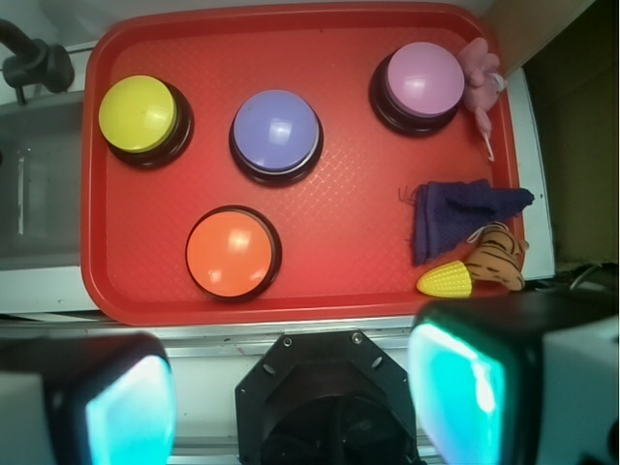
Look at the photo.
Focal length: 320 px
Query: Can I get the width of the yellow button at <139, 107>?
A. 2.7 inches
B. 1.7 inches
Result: A
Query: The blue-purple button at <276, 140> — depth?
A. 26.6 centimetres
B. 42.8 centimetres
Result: A
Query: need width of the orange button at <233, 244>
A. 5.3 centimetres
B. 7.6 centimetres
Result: B
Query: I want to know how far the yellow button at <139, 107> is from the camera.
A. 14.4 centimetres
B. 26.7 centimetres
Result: B
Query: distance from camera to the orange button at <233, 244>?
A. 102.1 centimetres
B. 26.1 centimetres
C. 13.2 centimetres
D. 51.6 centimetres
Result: B
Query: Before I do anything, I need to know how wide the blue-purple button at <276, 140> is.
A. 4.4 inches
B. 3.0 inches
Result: B
